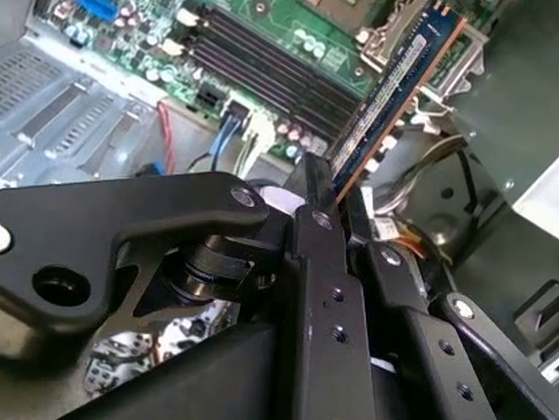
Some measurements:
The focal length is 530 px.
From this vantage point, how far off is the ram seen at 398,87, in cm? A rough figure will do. 13 cm
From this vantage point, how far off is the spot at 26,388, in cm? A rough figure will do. 7 cm
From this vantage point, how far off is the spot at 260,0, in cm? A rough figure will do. 33 cm
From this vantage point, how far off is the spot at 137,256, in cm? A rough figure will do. 9 cm
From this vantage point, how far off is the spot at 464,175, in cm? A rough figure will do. 39 cm
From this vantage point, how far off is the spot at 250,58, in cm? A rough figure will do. 34 cm
